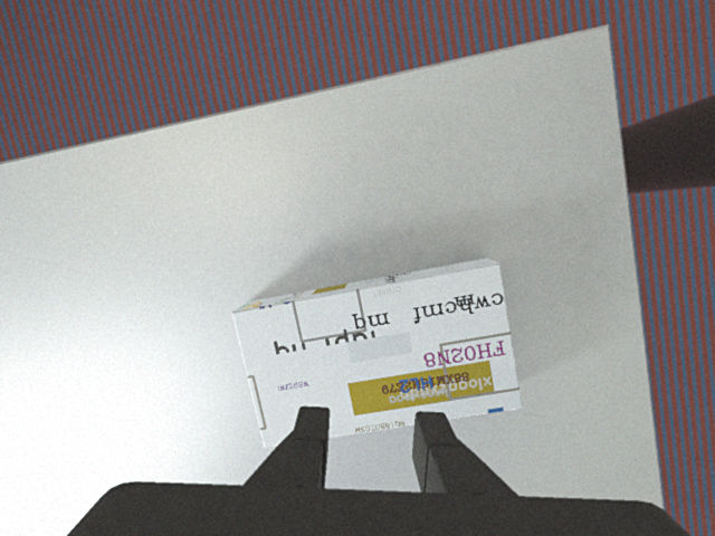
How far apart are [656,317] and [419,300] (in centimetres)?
108.9

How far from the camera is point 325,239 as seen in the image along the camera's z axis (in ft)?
0.80

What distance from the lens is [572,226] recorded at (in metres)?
0.23

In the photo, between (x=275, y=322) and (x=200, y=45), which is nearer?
(x=275, y=322)

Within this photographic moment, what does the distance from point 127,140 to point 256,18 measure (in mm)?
925

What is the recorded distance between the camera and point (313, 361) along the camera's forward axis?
0.738 ft

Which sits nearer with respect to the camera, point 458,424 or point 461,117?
point 461,117

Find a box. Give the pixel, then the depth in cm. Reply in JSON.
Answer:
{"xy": [381, 351], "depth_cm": 22.2}

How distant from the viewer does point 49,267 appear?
0.26 meters

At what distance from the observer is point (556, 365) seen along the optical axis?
24.5 centimetres

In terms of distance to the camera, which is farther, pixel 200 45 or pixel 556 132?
pixel 200 45

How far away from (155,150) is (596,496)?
347 mm

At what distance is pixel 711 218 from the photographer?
38.74 inches

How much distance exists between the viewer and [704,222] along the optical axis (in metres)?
0.99

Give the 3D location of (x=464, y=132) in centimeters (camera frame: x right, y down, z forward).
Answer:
(6.1, -7.8, 23.1)

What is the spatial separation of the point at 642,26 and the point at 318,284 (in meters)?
1.13

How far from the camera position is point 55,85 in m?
1.04

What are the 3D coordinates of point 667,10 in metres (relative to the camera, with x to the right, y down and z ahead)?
(0.715, -0.594, 0.931)
